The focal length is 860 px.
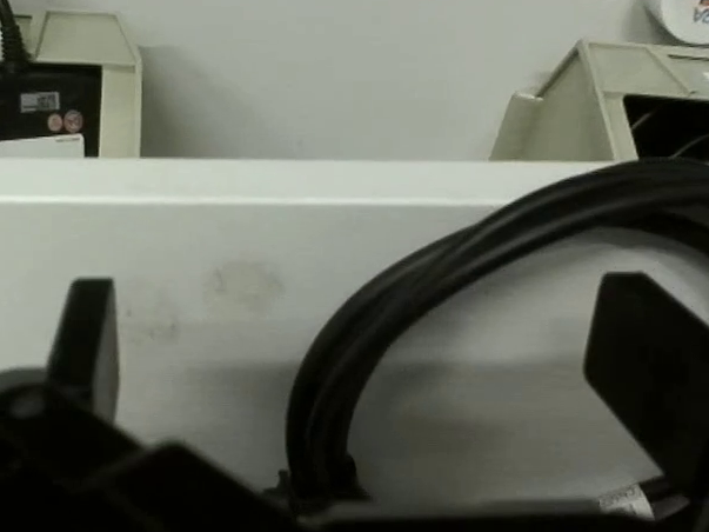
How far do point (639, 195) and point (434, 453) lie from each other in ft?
0.374

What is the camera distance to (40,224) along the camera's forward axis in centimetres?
19.2

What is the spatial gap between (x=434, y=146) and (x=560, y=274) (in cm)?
35.0

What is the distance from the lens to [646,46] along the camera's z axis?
536mm

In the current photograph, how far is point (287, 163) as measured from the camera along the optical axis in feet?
0.695

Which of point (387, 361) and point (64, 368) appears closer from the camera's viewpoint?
point (64, 368)

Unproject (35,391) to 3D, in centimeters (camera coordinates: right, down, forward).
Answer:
(-4.3, 1.7, 11.1)

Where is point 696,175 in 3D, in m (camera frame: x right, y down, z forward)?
(0.077, -0.020, 0.211)

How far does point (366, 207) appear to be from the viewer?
204 mm

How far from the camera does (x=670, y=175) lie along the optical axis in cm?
21.0

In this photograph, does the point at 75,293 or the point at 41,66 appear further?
the point at 41,66

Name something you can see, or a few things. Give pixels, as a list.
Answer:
- cable coil [455,263]

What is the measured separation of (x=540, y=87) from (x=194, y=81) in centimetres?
21.3

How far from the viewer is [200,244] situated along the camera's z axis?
20.3 centimetres

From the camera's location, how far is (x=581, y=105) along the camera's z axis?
50.3 cm

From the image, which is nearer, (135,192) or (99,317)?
(99,317)

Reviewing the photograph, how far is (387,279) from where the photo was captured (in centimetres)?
21.2

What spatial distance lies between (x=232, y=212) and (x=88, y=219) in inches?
1.31
